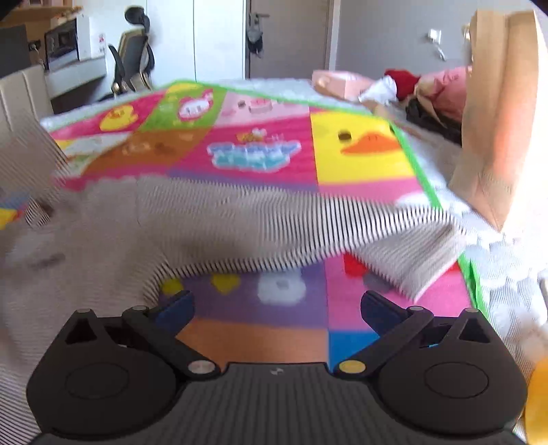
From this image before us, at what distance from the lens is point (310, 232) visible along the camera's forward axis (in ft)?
0.680

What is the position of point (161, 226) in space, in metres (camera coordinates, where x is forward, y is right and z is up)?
(0.220, -0.105, 0.005)

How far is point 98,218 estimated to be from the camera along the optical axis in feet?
0.778

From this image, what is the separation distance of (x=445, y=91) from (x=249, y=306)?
2.754 ft

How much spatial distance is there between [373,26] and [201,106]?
70.43 inches

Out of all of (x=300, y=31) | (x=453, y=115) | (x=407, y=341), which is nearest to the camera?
(x=407, y=341)

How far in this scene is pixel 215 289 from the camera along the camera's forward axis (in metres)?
0.191

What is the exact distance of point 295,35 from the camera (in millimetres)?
1936

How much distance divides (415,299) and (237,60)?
2036 millimetres

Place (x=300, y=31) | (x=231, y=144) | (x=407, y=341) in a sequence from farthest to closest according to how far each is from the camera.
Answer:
(x=300, y=31) → (x=231, y=144) → (x=407, y=341)

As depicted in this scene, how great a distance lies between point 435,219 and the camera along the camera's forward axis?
0.597 ft

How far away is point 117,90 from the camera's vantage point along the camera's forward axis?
1154mm

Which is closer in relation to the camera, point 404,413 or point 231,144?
point 404,413

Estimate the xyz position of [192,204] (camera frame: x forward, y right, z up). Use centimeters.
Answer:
(24.2, -8.2, 2.7)

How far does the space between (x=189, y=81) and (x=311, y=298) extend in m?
0.685

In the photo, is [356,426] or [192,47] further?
[192,47]

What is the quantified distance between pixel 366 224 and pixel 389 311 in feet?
0.361

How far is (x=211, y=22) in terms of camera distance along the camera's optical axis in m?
1.378

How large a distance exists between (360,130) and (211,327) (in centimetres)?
36.2

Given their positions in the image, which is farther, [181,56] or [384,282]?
[181,56]

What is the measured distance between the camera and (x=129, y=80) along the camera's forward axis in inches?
48.42

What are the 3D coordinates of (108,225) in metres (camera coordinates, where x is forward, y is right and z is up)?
(0.229, -0.177, 0.007)

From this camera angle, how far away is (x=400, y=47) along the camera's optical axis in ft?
3.895
